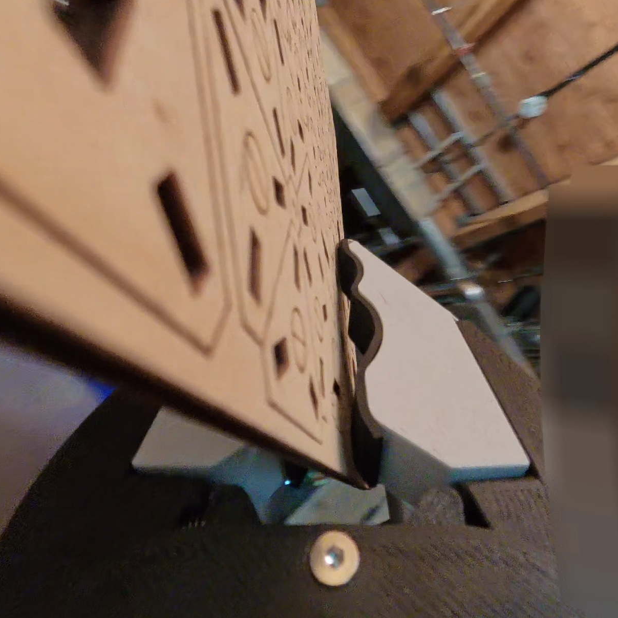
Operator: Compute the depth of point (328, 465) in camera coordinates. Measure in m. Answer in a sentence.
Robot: The camera is 0.07 m from point (328, 465).
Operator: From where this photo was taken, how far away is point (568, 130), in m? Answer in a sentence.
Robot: That's 2.48 m.
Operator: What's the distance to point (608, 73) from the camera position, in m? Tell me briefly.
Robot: 2.11 m from the camera.
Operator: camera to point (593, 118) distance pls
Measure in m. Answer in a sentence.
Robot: It's 2.32 m away.
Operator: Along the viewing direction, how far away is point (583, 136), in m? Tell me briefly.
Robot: Around 2.42 m.
